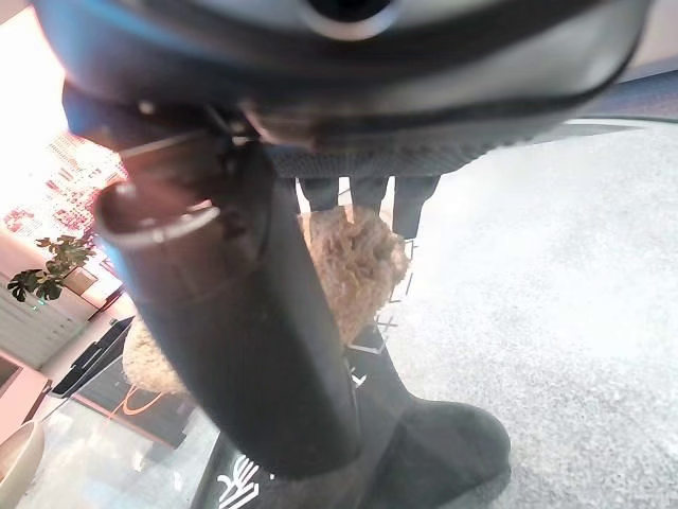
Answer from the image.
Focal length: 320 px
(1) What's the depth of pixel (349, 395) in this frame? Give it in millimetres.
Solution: ~90 millimetres
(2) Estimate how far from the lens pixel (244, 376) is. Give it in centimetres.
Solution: ~6.6 centimetres
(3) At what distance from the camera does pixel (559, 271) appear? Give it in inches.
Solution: ~20.4 inches
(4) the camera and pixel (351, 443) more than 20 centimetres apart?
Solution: nope
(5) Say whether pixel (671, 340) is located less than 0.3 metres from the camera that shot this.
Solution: nope
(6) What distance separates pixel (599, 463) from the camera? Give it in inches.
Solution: ~12.8 inches
